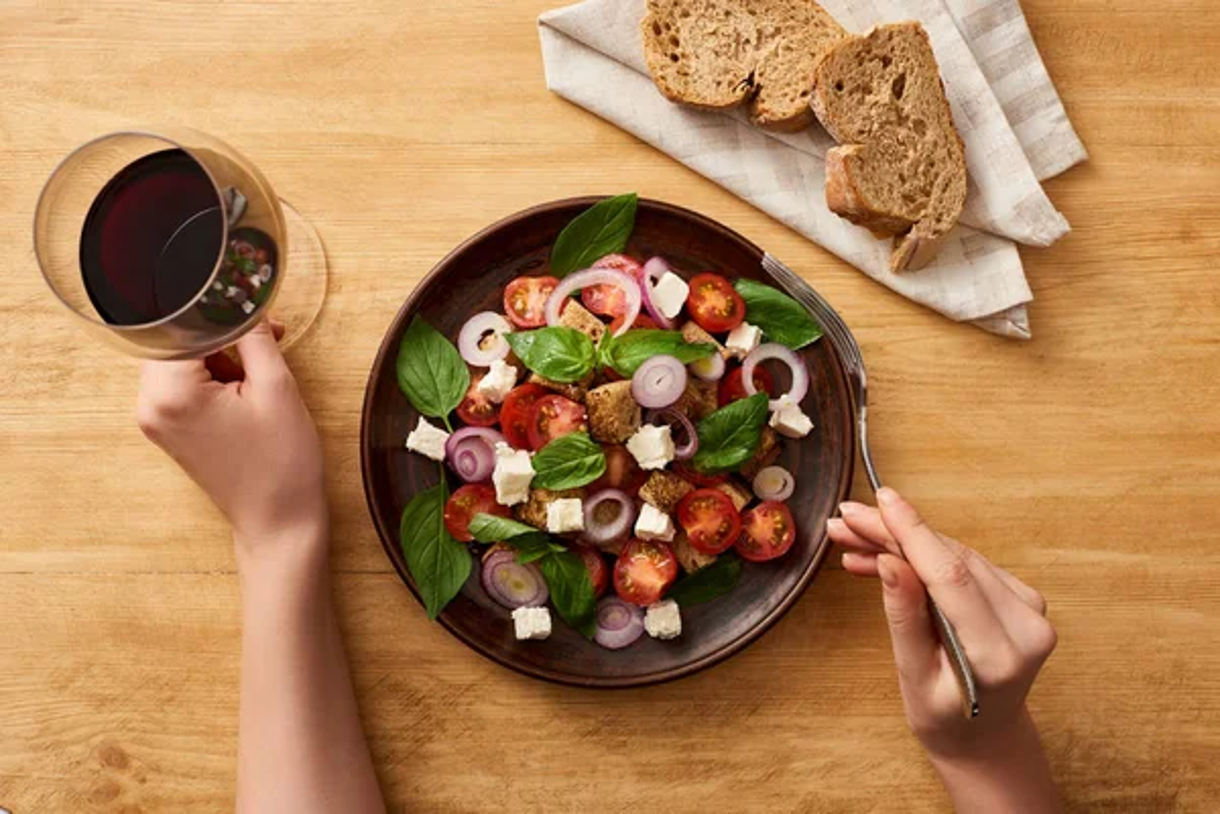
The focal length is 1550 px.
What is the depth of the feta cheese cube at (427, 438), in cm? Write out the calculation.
Endpoints: (408, 434), (445, 457)
Physical size ≈ 2.1 cm
Size in pixels = √((445 - 408)² + (457 - 434)²) = 44 px
Distance from the camera = focal length × physical size / size in pixels = 1550 × 2.1 / 44 = 74.0 cm
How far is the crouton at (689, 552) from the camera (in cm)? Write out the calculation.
Endpoints: (675, 535), (713, 562)
Physical size ≈ 2.3 cm
Size in pixels = √((713 - 675)² + (562 - 535)²) = 47 px
Distance from the camera = focal length × physical size / size in pixels = 1550 × 2.3 / 47 = 75.9 cm
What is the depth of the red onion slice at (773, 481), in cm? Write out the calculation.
Endpoints: (751, 483), (795, 483)
Physical size ≈ 2.2 cm
Size in pixels = 795 - 751 = 44 px
Distance from the camera = focal length × physical size / size in pixels = 1550 × 2.2 / 44 = 77.5 cm
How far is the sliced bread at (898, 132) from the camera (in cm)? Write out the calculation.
Endpoints: (867, 32), (914, 270)
Physical size ≈ 12.1 cm
Size in pixels = √((914 - 867)² + (270 - 32)²) = 243 px
Distance from the camera = focal length × physical size / size in pixels = 1550 × 12.1 / 243 = 77.2 cm
